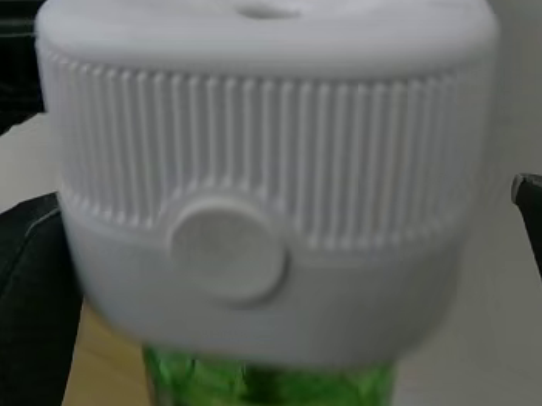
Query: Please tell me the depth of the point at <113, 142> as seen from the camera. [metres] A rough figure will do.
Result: 0.07 m.
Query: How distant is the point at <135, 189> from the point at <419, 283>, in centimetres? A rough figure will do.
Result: 4 cm.
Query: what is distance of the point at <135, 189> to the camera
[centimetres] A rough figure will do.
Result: 7 cm.
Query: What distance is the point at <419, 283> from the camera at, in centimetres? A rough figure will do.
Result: 8 cm.
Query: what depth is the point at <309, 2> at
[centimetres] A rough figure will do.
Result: 8 cm.
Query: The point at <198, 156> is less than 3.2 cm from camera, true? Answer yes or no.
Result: No.
